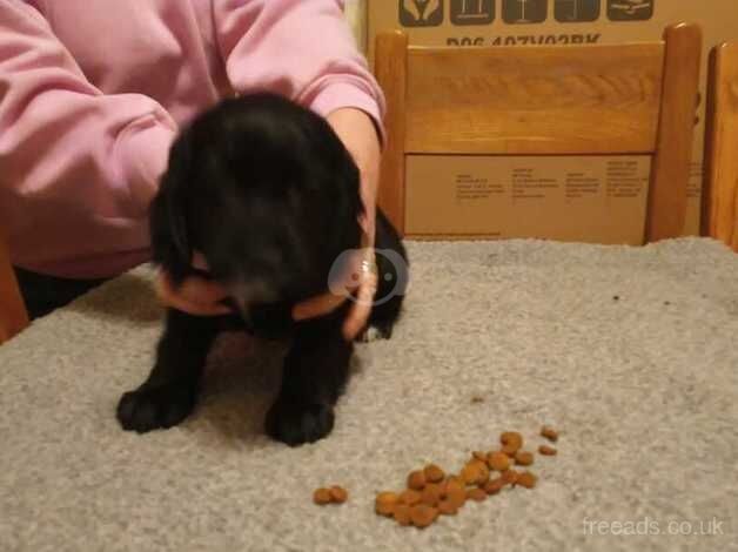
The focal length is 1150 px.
Prompt: Say the depth of the wooden chair at (x=544, y=108). Report lengths in m.
Response: Around 1.54 meters.

